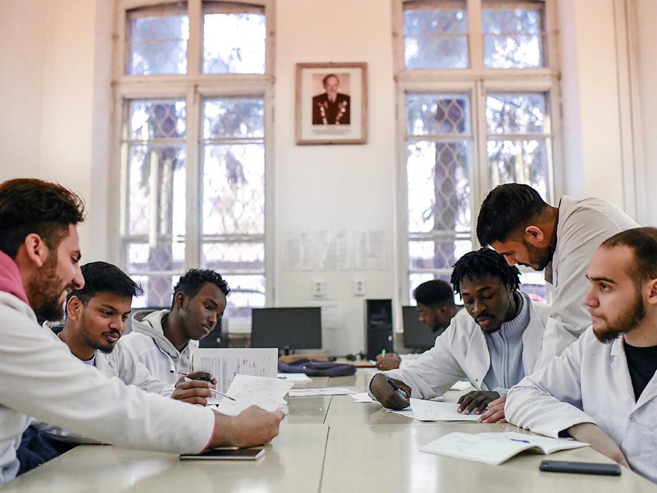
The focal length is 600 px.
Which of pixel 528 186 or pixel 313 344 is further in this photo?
pixel 313 344

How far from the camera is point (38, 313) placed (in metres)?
1.37

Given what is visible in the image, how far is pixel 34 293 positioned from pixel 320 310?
2.99 metres

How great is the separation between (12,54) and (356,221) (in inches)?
107

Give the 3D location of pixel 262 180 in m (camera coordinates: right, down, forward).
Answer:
(-0.54, -0.54, 4.90)

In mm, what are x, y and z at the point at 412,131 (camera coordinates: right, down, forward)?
(694, -952, 4914)

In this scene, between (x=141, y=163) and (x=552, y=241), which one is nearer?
(x=552, y=241)

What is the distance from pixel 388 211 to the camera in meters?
4.49

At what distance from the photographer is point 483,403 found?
6.05ft

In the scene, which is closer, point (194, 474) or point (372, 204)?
point (194, 474)

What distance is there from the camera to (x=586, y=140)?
178 inches

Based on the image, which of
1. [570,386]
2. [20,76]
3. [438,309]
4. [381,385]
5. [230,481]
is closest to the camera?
[230,481]

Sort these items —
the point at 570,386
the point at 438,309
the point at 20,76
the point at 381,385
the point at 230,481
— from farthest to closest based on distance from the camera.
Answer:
the point at 20,76 > the point at 438,309 > the point at 381,385 > the point at 570,386 > the point at 230,481

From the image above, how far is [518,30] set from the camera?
16.4 ft

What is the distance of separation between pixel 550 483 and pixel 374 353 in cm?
315

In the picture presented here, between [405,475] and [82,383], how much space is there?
0.64 metres

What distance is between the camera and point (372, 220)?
4489 mm

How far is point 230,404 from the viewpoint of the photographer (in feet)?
5.65

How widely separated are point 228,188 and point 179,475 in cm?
391

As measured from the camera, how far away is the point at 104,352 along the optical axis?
2.03 m

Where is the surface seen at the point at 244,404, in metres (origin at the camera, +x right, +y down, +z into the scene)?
(-0.24, 0.46, 1.72)

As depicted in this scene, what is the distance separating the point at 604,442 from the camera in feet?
4.45

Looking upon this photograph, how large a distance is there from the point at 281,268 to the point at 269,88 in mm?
1532
